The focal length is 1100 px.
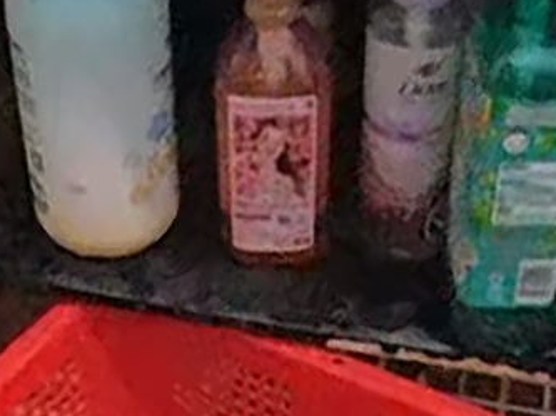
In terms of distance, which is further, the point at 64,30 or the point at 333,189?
the point at 333,189

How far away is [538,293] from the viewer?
2.094ft

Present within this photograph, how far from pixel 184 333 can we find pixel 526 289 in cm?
23.4

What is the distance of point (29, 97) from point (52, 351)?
9.73 inches

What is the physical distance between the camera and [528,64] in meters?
0.568

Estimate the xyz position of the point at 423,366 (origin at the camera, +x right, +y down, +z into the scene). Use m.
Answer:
(0.089, 0.097, 0.670)

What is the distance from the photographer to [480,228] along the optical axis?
2.019 feet

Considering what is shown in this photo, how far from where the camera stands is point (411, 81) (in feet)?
2.146

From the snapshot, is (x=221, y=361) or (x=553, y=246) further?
(x=221, y=361)

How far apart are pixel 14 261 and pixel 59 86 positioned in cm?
15.2

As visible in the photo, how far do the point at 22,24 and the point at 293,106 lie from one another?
16.4cm

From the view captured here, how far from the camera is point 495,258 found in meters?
0.625

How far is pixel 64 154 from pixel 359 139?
0.184 meters

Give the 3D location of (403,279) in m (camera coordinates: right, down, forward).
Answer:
(0.085, 0.049, 0.742)

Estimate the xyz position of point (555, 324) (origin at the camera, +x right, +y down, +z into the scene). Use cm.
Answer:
(16.6, 7.0, 65.3)

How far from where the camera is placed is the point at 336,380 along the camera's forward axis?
2.288 feet

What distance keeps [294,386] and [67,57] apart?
0.251 metres

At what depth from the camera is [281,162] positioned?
681 millimetres

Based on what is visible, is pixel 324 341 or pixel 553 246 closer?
pixel 553 246

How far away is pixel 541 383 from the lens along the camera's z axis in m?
0.663

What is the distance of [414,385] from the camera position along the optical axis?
0.671 meters
